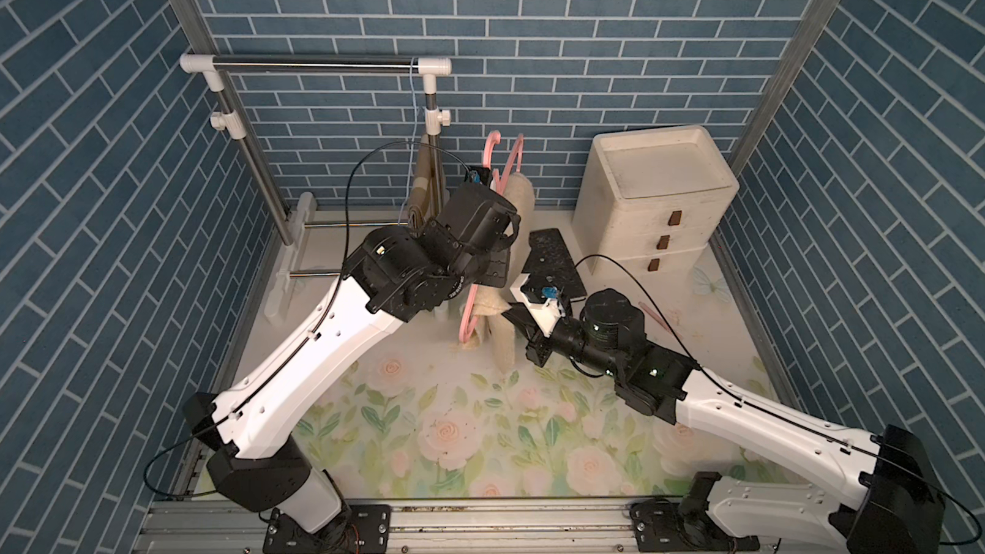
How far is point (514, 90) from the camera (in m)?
1.000
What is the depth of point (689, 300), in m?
1.053
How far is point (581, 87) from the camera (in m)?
0.993
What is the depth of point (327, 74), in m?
0.974
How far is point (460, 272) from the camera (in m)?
0.467
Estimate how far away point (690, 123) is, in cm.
104.9
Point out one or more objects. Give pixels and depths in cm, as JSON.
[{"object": "white three-drawer cabinet", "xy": [649, 202], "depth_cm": 90.9}]
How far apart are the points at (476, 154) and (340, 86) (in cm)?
35.3
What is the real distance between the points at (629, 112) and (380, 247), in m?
0.823
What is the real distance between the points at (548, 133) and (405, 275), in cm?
78.5
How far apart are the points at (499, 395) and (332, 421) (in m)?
0.328
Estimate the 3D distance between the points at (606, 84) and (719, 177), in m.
0.316
